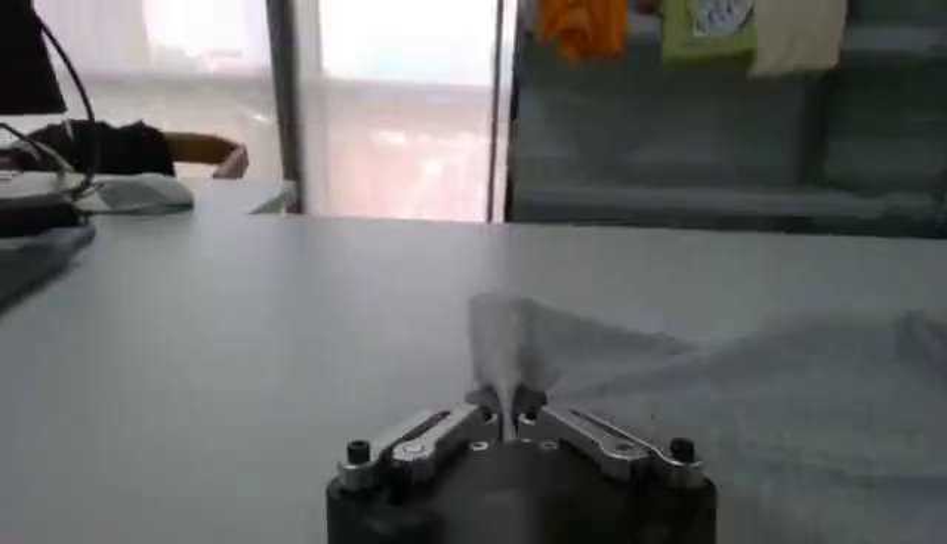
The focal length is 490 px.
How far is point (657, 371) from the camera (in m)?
0.287
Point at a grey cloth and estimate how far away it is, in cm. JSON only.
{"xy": [807, 402], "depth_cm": 27.2}
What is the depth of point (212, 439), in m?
0.233
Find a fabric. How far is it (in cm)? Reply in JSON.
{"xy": [801, 25], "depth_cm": 101.0}
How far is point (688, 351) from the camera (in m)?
0.321
